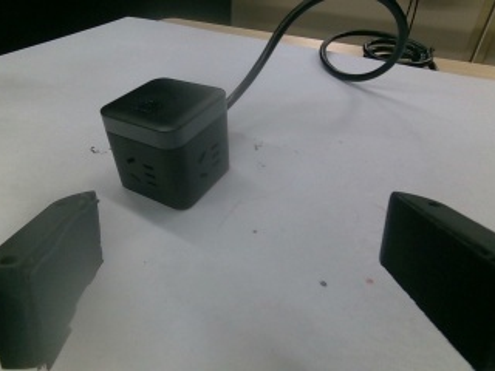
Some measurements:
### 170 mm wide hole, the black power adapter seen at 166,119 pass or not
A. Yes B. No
A

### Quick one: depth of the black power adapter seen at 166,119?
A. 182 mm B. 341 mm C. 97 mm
A

